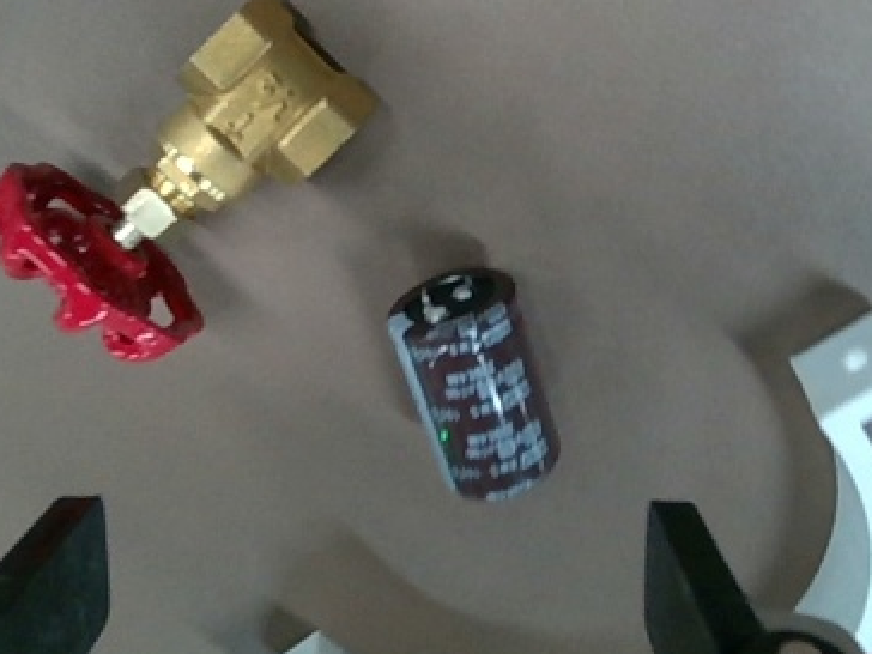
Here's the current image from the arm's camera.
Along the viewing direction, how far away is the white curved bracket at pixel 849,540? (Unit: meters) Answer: About 0.233 meters.
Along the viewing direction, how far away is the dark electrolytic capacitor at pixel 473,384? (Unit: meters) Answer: About 0.203 meters.
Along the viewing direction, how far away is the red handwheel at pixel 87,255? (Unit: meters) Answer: About 0.186 meters.
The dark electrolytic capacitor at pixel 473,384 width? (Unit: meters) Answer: About 0.028 meters.
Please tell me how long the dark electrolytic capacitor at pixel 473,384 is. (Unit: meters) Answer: About 0.053 meters.
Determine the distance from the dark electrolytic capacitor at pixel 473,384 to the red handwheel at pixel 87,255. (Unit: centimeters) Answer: About 8.5 centimeters.
